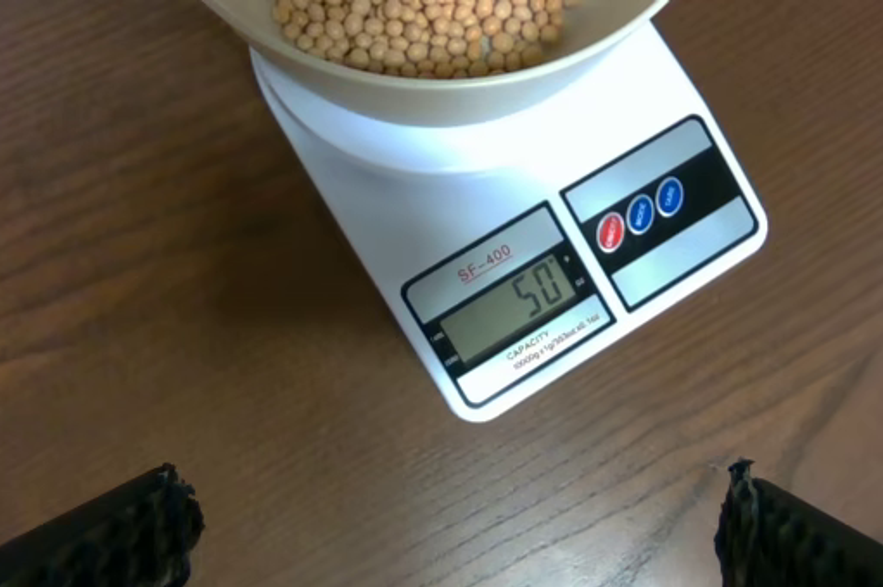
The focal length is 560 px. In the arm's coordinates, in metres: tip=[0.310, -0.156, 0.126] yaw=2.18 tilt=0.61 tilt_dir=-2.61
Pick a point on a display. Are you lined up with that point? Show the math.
Display: pixel (536, 290)
Spot straight below the gripper: (441, 443)
Offset right in the image ≈ 0.035 m
Offset up in the image ≈ 0.059 m
Image right, in the arm's axes = (cos(yaw), sin(yaw)) = (cos(2.18), sin(2.18)) = (-0.572, 0.820)
Image up, in the arm's axes = (-sin(yaw), cos(yaw)) = (-0.820, -0.572)
Move = offset right × image right + offset up × image up = 0.035 × (-0.572, 0.820) + 0.059 × (-0.820, -0.572) = (-0.068, -0.005) m
Target = tip + move = (0.310, -0.156) + (-0.068, -0.005) = (0.242, -0.161) m
Length of the move = √((-0.068)² + (-0.005)²) = 0.068 m
Lined up (within 0.02 m)? 0.068 ≥ 0.02, so no
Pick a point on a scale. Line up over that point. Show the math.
Scale: pixel (539, 223)
Spot straight below the gripper: (441, 443)
Offset right in the image ≈ 0.036 m
Offset up in the image ≈ 0.086 m
Image right, in the arm's axes = (cos(yaw), sin(yaw)) = (cos(2.18), sin(2.18)) = (-0.572, 0.820)
Image up, in the arm's axes = (-sin(yaw), cos(yaw)) = (-0.820, -0.572)
Move = offset right × image right + offset up × image up = 0.036 × (-0.572, 0.820) + 0.086 × (-0.820, -0.572) = (-0.091, -0.020) m
Target = tip + move = (0.310, -0.156) + (-0.091, -0.020) = (0.219, -0.176) m
Length of the move = √((-0.091)² + (-0.020)²) = 0.093 m
Lined up already (within 0.02 m)? 0.093 ≥ 0.02, so no
